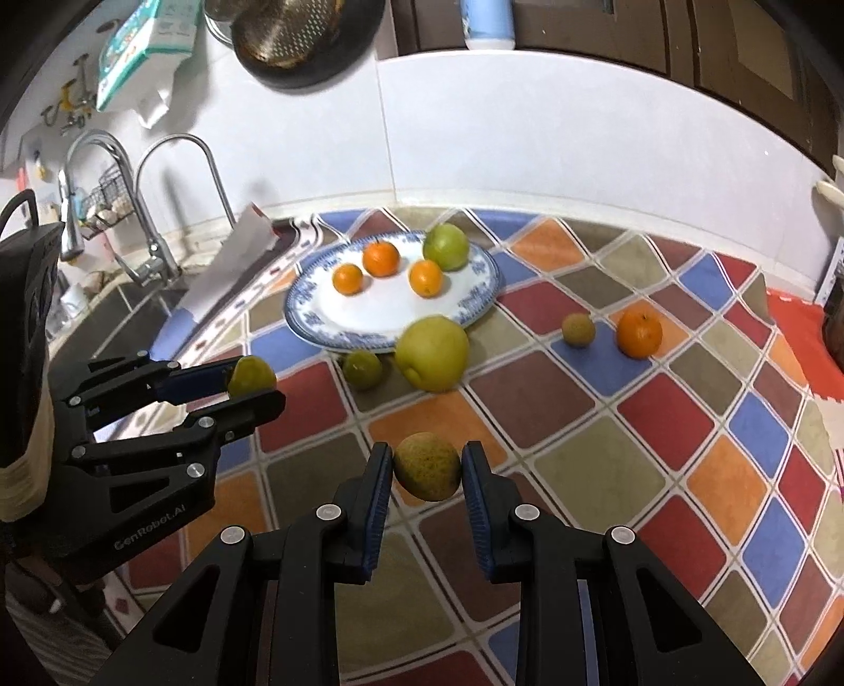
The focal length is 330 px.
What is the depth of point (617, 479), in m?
0.165
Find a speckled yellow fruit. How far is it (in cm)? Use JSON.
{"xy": [426, 463], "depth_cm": 11.1}
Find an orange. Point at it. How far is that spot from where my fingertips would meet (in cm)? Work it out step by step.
Where the fingertips would meet: at (429, 452), depth ≈ 12.9 cm
Orange: at (426, 275), depth ≈ 28.9 cm
Forward = object depth − fingertip depth = 28.9 − 12.9 = 16.0 cm
Right of the fingertips ≈ -0.1 cm
Down from the fingertips ≈ -11.7 cm
Distance = √(forward² + right² + down²) = √(16.0² + (-0.1)² + (-11.7)²) = 19.8 cm
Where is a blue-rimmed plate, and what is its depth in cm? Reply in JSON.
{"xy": [370, 320], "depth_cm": 28.9}
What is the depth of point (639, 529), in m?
0.140
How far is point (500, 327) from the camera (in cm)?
26.9
